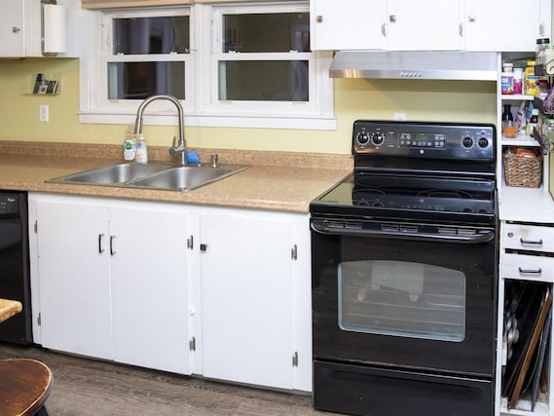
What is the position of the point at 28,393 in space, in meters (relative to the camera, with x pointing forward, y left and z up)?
(1.86, 0.64, -0.48)

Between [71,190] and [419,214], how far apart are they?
1.51m

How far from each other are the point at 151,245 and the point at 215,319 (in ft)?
1.35

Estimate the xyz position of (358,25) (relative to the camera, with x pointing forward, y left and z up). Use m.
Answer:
(3.08, -0.35, 0.77)

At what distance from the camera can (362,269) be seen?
2.73 m

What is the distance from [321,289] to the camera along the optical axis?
9.13 ft

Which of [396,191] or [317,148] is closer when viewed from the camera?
[396,191]

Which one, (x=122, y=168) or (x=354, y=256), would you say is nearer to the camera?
(x=354, y=256)

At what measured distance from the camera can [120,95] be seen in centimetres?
403

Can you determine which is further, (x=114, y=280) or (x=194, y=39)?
(x=194, y=39)

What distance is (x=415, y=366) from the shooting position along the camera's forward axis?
2712mm

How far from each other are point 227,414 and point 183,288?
54 centimetres

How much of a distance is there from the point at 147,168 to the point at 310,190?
3.57 feet

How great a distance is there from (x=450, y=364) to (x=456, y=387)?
0.31 feet

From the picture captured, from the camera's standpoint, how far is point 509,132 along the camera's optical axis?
3.11m

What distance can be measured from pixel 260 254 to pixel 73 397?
1002 mm

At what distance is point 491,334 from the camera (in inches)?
103

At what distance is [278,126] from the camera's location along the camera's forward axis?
3.63 metres

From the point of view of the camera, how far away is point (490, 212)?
2.60m

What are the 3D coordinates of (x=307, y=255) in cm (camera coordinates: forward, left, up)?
(284, -12, -19)

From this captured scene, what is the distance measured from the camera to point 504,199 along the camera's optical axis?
2.93 metres
